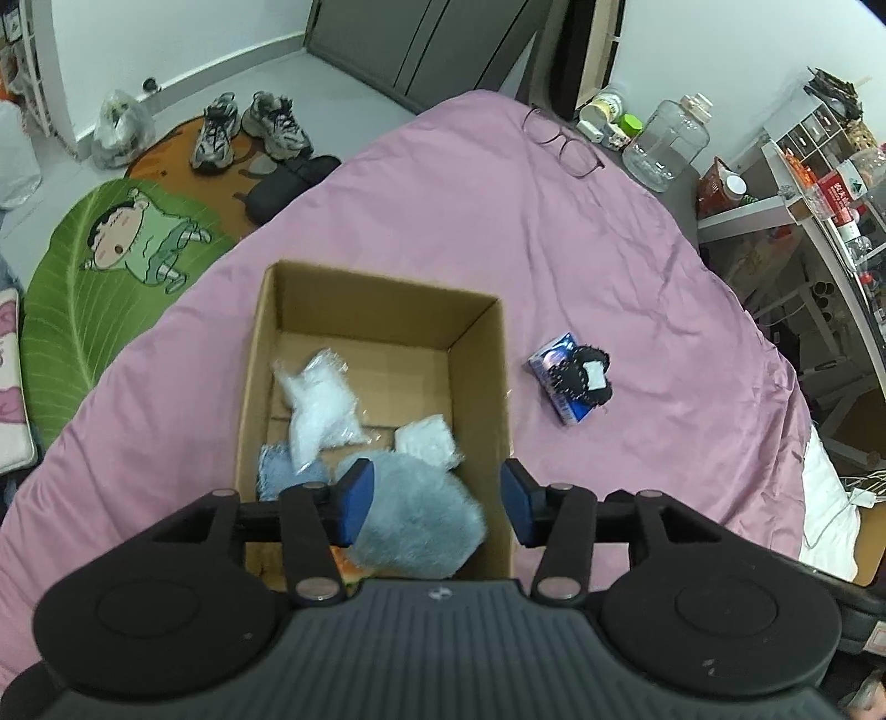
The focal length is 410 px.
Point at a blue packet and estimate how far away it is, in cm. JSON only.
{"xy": [554, 360], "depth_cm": 36.4}
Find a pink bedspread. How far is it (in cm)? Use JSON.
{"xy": [471, 210], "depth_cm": 43.2}
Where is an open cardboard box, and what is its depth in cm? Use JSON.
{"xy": [482, 376], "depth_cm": 28.9}
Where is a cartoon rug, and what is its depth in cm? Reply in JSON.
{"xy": [111, 266], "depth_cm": 68.4}
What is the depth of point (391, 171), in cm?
41.4
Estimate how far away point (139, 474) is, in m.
0.229
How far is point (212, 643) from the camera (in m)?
0.042
